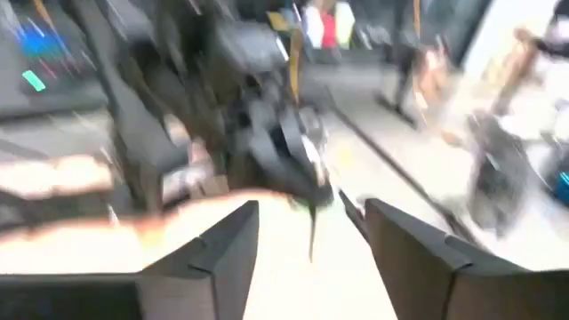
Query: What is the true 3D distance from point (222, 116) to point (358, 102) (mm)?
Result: 3317
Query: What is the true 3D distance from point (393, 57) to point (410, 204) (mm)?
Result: 3041
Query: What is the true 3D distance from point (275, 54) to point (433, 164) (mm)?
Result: 2534
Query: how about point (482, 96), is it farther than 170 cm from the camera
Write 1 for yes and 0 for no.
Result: 1
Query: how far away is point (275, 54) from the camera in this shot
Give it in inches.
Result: 8.4
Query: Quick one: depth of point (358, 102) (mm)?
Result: 3371
